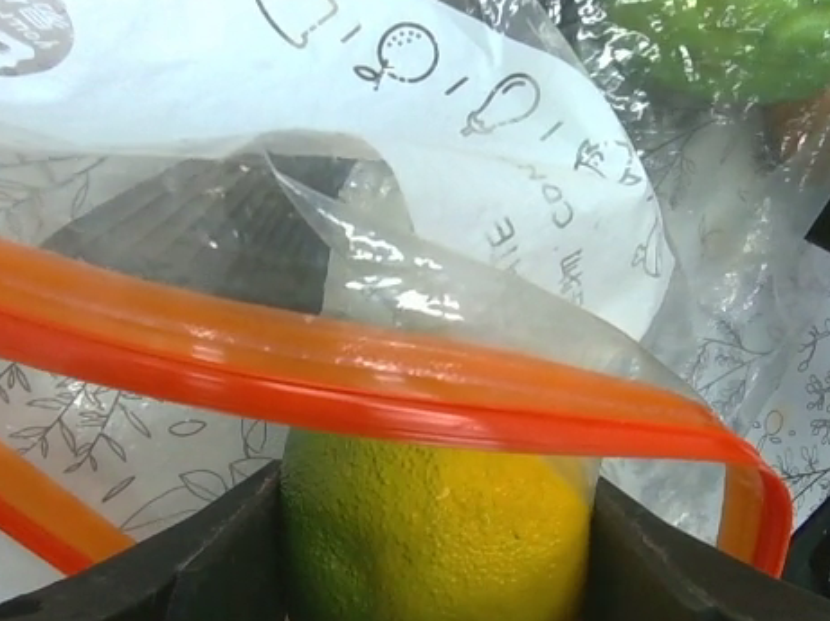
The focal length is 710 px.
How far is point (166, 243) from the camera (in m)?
0.147
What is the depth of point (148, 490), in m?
0.151
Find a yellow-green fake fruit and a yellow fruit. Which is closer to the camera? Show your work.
Yellow-green fake fruit: pixel (722, 29), depth ≈ 17.1 cm
Yellow fruit: pixel (434, 560), depth ≈ 10.9 cm
Compare the depths: 10.9 < 17.1
Closer to the camera: yellow fruit
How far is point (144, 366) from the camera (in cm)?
9.7
